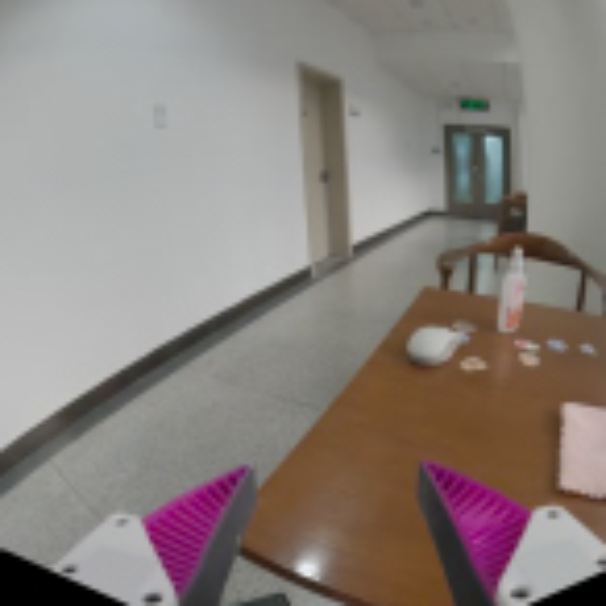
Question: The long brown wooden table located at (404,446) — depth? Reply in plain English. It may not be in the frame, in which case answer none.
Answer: The distance between the lens and the long brown wooden table located at (404,446) is 35.7 cm.

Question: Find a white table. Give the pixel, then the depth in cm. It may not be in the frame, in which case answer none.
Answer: none

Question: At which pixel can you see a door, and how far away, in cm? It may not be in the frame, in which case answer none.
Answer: (325,168), 393.3 cm

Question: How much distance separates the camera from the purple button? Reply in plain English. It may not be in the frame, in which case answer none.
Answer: none

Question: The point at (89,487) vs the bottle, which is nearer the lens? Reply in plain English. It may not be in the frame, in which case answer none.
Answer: The point at (89,487) and the bottle differ in depth, and the closer of them is the bottle.

